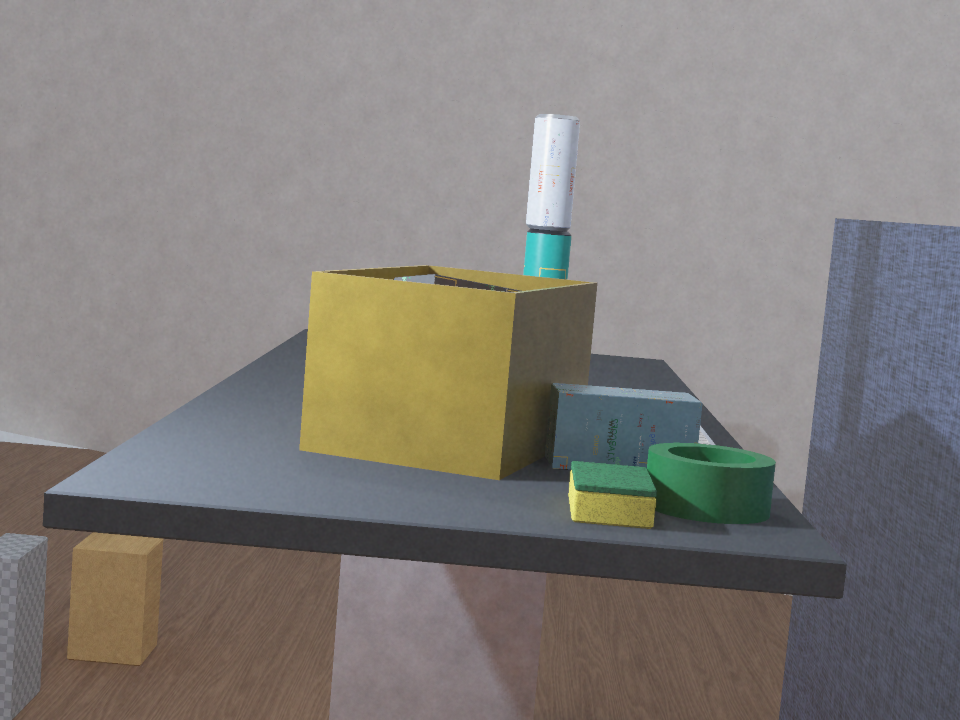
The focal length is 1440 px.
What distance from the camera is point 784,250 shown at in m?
4.510

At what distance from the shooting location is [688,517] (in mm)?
1201

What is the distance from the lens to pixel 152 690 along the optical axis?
3.271 m

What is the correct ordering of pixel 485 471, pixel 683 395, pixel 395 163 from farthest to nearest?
pixel 395 163
pixel 683 395
pixel 485 471

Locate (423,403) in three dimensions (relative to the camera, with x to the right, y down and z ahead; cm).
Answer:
(-5.2, 4.0, 131.7)

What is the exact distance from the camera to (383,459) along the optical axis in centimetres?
133.4

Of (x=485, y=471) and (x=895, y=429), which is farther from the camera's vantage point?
(x=895, y=429)

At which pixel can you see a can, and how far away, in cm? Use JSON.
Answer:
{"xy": [553, 172], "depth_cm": 167.0}

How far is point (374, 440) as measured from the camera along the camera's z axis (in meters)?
1.335

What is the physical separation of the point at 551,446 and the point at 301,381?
52.4 cm

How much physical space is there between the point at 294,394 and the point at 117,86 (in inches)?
172.11

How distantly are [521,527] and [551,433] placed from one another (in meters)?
0.287

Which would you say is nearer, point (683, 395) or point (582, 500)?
point (582, 500)

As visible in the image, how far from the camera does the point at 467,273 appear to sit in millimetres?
1604

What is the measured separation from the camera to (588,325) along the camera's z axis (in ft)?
5.074

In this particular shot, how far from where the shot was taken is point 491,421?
1.297 m

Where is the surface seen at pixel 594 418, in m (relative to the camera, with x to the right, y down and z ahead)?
(0.109, 0.056, 1.372)

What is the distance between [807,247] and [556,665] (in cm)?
160.8
